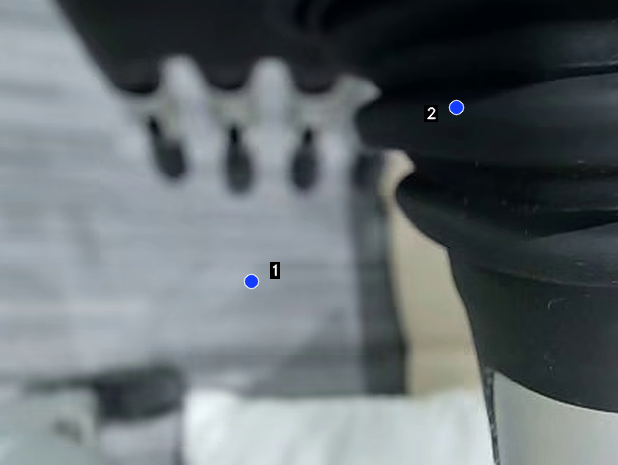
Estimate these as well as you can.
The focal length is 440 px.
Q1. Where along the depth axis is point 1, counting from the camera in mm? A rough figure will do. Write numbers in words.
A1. five hundred seventy-three millimetres

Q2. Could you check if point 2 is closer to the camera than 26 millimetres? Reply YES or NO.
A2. NO

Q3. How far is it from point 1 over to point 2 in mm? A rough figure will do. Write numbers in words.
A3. five hundred twenty-five millimetres

